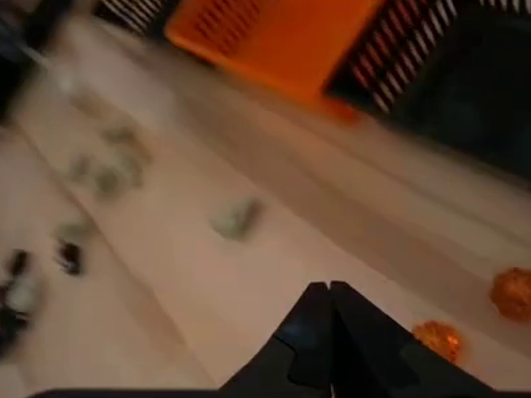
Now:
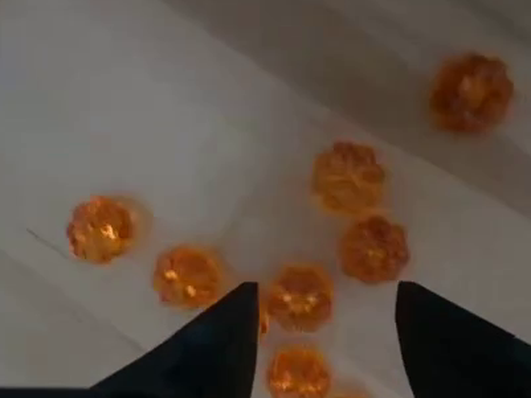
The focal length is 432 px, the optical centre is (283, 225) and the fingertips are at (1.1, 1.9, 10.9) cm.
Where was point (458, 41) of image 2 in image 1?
[503, 260]
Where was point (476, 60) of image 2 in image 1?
[516, 271]
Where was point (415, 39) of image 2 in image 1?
[473, 259]
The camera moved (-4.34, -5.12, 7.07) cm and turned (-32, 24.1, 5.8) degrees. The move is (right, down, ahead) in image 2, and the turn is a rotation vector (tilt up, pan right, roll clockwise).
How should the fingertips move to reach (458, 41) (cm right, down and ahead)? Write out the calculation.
In image 1: (503, 260)
Lens distortion: small
Corrected for the turn = (503, 260) rotated by (32, -24.1, -5.8) degrees = (304, -5)
Parallax in x = 304 - 458 = -154 px
Pixels from centre = 304 - 283 = 21 px
Depth = (focal length * move right - pixels from centre * move ahead) / parallax = (432 * (-4.34) - 21 * 7.07) / (-154) = (-1874.88 - 148.47) / (-154) = -2023.35 / (-154) = 13.1 cm
Right of the camera = (x - centre x) * depth / focal length = (458 - 283) * 13.1 / 432 = 5.3 cm
Down from the camera = (y - centre y) * depth / focal length = (41 - 225) * 13.1 / 432 = -5.6 cm
Offset = (right, down, depth) - fingertips = (5.3, -5.6, 13.1) - (1.1, 1.9, 10.9) = (4.2, -7.5, 2.2) cm
If I closed now, would that point be between the fingertips? no
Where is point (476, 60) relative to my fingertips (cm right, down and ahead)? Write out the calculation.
In image 1: (516, 271)
Lens distortion: small
Corrected for the turn = (516, 271) rotated by (32, -24.1, -5.8) degrees = (315, 7)
Parallax in x = 315 - 476 = -161 px
Pixels from centre = 315 - 283 = 32 px
Depth = (focal length * move right - pixels from centre * move ahead) / parallax = (432 * (-4.34) - 32 * 7.07) / (-161) = (-1874.88 - 226.24) / (-161) = -2101.12 / (-161) = 13.1 cm
Right of the camera = (x - centre x) * depth / focal length = (476 - 283) * 13.1 / 432 = 5.9 cm
Down from the camera = (y - centre y) * depth / focal length = (60 - 225) * 13.1 / 432 = -5.0 cm
Offset = (right, down, depth) - fingertips = (5.9, -5.0, 13.1) - (1.1, 1.9, 10.9) = (4.8, -6.9, 2.2) cm
If I closed now, would that point be between the fingertips? no
